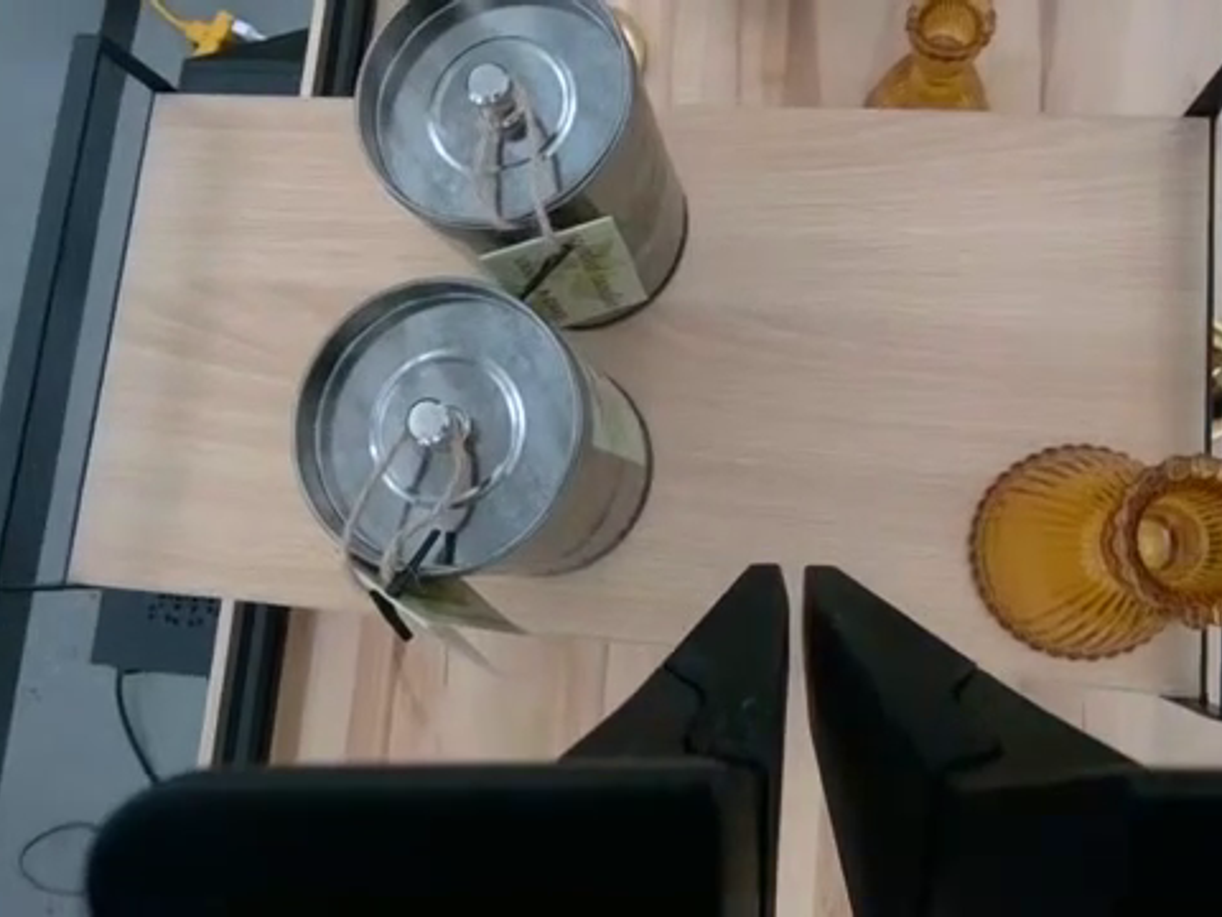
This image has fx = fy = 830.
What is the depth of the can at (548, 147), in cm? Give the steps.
True size ≈ 7.2 cm
Edges: (400, 203), (651, 110)
Apparent size = √((651 − 400)² + (203 − 110)²) = 268 px
Depth = focal length × true size / apparent size = 830 × 7.2 / 268 = 22.3 cm
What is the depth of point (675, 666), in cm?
7.5
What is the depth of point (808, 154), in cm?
30.2
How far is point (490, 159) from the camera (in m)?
0.215
